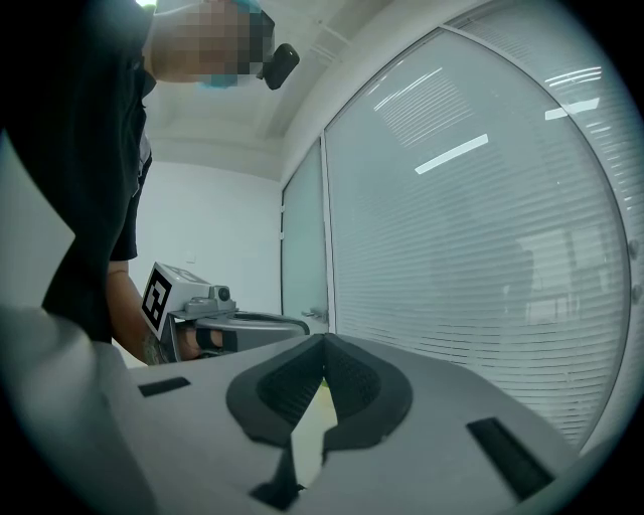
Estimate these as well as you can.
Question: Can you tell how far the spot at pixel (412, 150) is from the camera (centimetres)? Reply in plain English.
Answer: Looking through the camera, the spot at pixel (412, 150) is about 45.1 cm away.

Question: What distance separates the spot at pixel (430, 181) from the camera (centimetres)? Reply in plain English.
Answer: The spot at pixel (430, 181) sits 40.7 cm from the camera.

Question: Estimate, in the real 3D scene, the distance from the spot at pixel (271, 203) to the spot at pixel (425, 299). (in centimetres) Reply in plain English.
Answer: The distance from the spot at pixel (271, 203) to the spot at pixel (425, 299) is 168.7 cm.

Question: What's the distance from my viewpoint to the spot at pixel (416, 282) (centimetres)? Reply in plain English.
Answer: The camera is separated from the spot at pixel (416, 282) by 44.3 cm.

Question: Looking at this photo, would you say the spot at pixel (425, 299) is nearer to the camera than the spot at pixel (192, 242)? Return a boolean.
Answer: True

